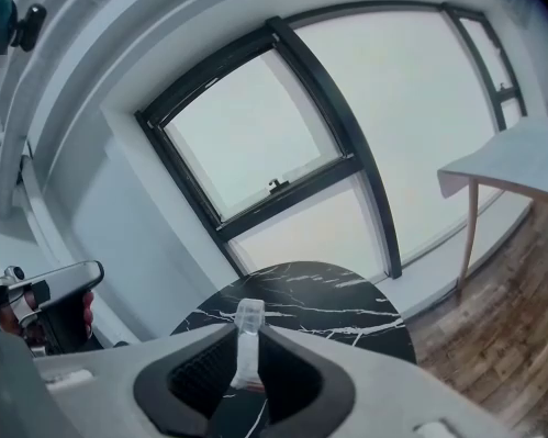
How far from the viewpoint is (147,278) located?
0.679m

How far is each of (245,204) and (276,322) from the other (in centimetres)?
70.8

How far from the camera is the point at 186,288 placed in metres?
0.686

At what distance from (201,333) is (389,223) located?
105.7 cm

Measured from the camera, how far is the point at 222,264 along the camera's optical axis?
2.790 ft

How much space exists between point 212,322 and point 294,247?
64.8 centimetres

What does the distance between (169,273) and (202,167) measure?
0.616 meters

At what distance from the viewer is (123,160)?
20.87 inches

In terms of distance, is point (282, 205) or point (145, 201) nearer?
point (145, 201)

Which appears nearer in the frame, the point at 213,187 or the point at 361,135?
the point at 361,135

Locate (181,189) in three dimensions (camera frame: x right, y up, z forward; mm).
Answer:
(-492, 173, 817)

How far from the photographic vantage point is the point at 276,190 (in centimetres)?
91.6

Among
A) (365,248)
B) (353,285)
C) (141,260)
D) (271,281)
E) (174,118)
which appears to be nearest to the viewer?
(353,285)

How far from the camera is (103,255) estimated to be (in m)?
0.650

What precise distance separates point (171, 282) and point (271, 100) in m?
1.073

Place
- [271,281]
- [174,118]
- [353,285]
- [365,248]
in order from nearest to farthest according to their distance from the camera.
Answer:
[353,285] → [271,281] → [174,118] → [365,248]

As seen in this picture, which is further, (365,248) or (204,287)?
(365,248)

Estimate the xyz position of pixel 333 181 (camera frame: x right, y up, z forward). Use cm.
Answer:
(30.9, 19.7, 86.3)

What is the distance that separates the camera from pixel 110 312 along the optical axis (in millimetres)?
561

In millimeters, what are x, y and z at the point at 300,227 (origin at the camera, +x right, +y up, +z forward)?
(154, -50, 973)

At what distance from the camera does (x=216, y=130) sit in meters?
0.841

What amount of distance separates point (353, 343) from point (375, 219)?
852mm

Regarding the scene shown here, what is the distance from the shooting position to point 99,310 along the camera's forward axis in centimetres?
51.3
